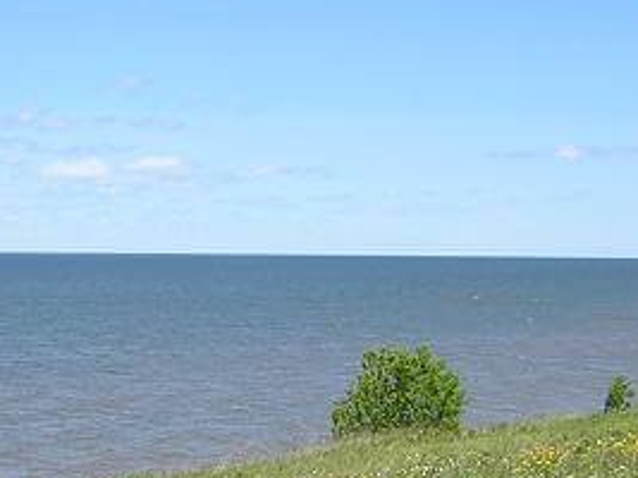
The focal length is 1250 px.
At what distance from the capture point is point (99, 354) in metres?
77.6

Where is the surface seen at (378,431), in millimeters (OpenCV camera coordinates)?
(1667, 5404, 34927)

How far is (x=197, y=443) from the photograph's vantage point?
138ft

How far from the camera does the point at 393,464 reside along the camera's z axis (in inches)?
801

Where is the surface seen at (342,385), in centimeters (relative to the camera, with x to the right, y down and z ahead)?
(117, 730, 6169)

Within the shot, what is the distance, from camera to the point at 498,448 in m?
22.6

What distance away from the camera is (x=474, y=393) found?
191 feet

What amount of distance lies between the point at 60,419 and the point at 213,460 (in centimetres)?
1220

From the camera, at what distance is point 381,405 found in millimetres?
35545

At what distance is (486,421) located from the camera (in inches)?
1854

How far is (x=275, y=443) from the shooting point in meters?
42.0

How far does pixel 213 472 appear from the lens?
27.6 metres

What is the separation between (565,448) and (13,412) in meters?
34.4

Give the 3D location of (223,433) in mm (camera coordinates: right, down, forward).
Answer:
(-3438, 7015, 44656)
